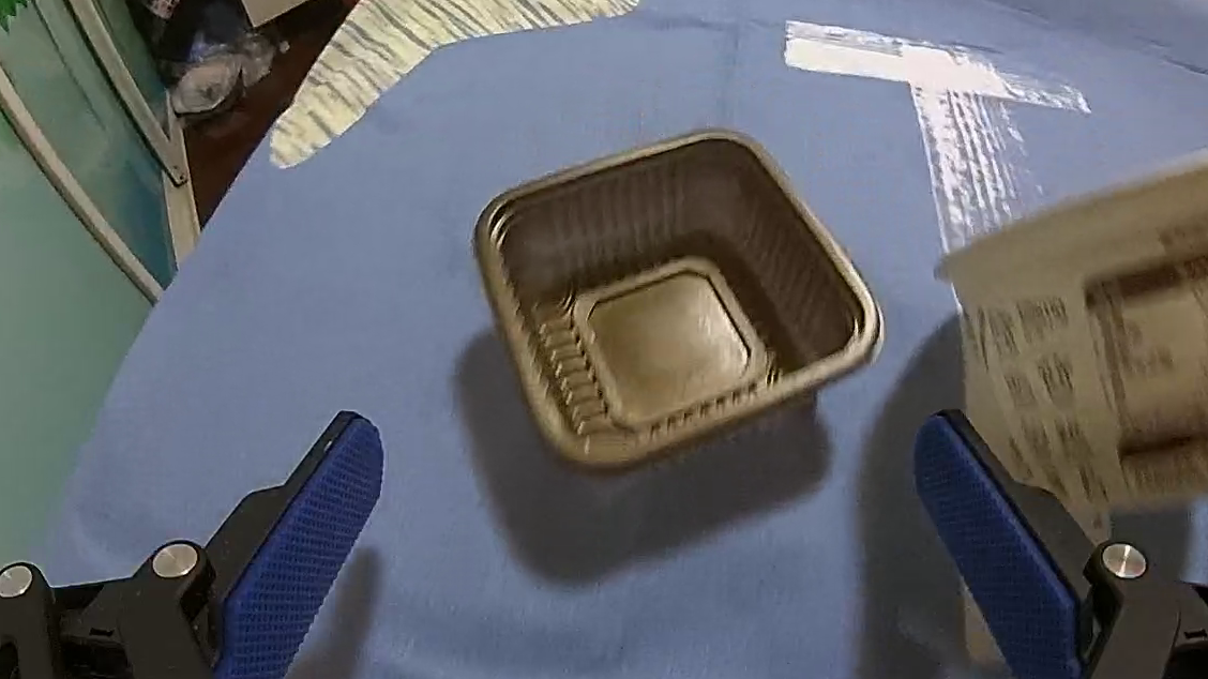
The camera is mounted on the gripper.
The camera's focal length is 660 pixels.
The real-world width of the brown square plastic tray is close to 6.9 cm.
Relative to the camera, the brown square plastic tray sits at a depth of 16.2 cm.
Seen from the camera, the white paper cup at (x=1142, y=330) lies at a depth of 8.1 cm.
